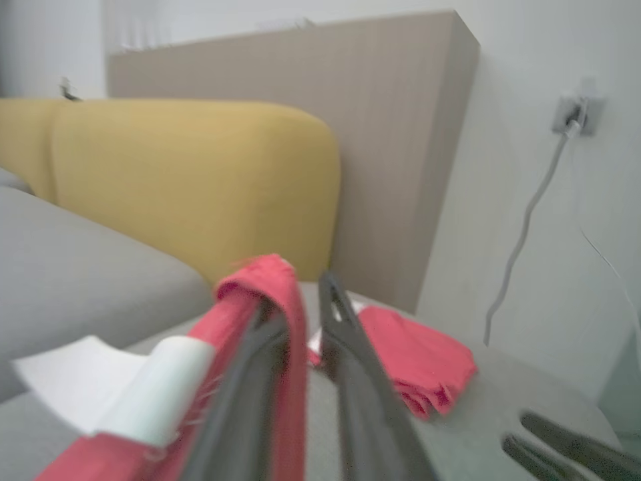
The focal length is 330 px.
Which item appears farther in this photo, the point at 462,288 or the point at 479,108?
the point at 462,288

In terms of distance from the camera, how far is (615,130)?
728mm

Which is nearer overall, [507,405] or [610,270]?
[507,405]

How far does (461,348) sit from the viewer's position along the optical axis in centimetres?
38.6

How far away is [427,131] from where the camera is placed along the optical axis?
2.335 feet

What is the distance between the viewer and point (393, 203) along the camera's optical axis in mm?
779

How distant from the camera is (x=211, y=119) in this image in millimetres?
680

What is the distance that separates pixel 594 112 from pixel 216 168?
829mm

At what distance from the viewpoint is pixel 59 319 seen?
0.431 metres

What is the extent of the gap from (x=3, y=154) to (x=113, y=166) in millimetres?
1226

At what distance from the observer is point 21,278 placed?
475 millimetres

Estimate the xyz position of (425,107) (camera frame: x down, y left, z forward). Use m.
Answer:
(-0.277, -0.220, 0.706)

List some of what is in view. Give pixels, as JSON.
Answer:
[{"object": "red cloth", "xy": [268, 281]}]

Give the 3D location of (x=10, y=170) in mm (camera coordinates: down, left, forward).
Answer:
(-350, 1520, 1490)

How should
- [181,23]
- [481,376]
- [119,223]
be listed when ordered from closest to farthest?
[481,376] → [119,223] → [181,23]

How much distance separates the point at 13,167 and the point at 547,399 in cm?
209.7

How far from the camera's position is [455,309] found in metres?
0.986
